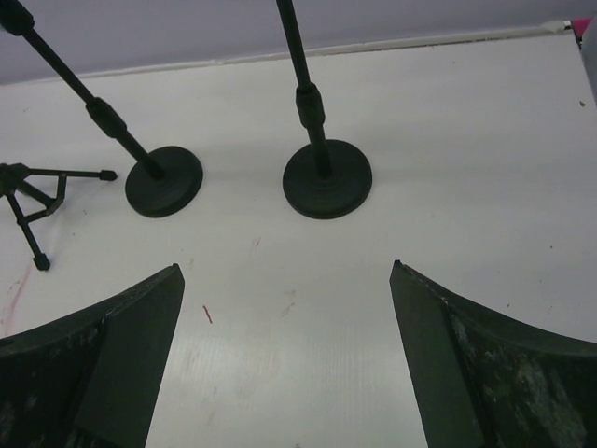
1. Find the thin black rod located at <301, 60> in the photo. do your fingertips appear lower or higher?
Lower.
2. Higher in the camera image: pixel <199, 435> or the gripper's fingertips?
The gripper's fingertips.
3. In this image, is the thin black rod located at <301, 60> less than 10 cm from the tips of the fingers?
No.
